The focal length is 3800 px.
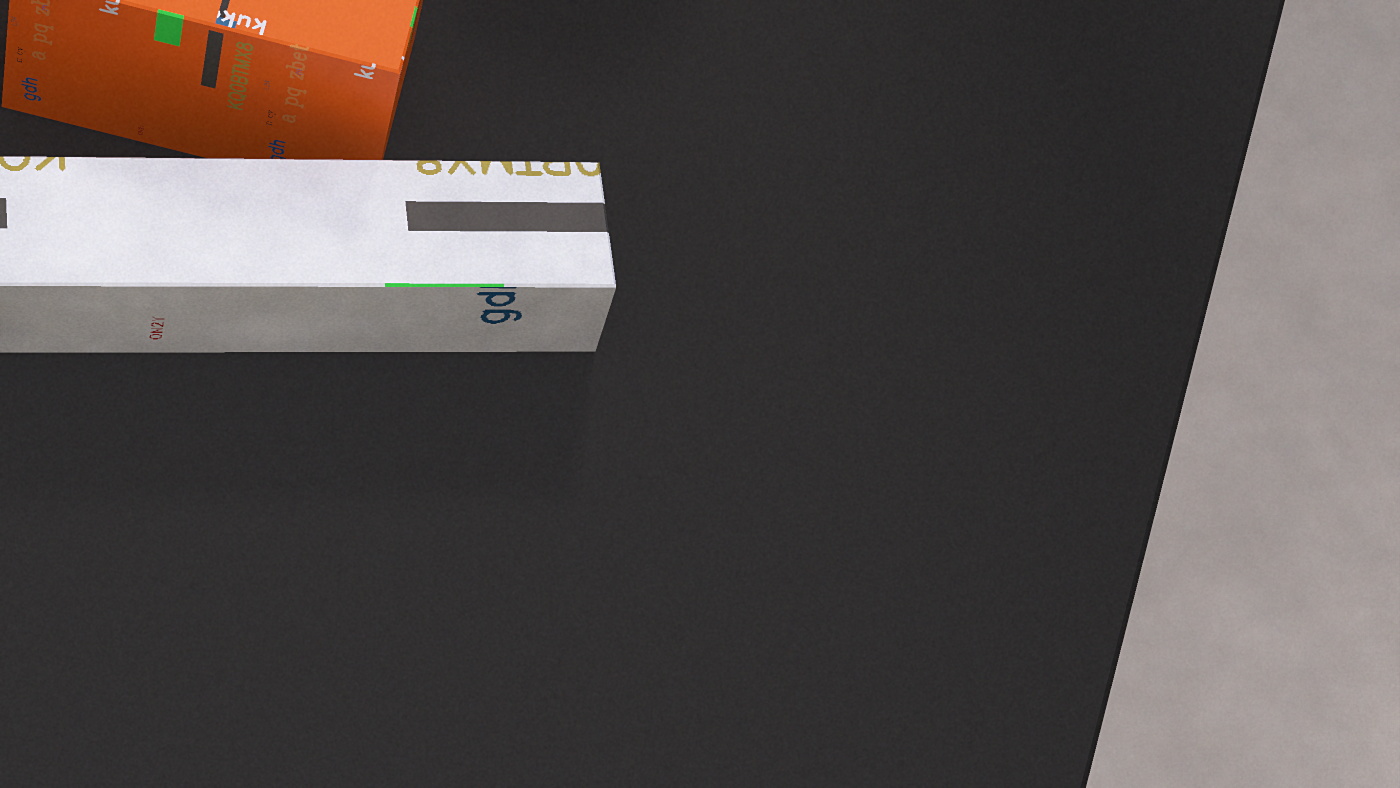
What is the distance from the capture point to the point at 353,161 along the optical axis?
3.829 feet

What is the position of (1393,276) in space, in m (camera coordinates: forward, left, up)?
(2.065, -0.377, 0.064)

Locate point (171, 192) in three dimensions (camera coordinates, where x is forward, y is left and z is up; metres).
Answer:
(1.148, 0.160, 0.061)

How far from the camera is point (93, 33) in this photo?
1159mm

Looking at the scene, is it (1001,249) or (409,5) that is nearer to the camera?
(409,5)

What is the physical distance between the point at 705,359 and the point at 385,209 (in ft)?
0.378

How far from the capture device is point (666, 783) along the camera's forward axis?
1119 mm

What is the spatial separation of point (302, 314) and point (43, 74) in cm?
11.5

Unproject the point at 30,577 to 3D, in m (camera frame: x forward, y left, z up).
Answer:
(1.114, 0.196, -0.054)

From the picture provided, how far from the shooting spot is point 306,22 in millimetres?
1153

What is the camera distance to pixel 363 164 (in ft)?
3.829

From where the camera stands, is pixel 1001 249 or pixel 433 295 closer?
pixel 433 295

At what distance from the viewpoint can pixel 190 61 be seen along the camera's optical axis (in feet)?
3.815

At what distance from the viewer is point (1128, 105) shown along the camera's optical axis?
1290 mm

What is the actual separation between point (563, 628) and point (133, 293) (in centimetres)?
16.3

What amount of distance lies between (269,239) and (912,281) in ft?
0.713

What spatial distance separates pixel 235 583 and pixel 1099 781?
0.820 meters

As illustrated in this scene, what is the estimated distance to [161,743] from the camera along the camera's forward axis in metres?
1.094

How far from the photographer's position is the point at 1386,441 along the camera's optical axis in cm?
200.6
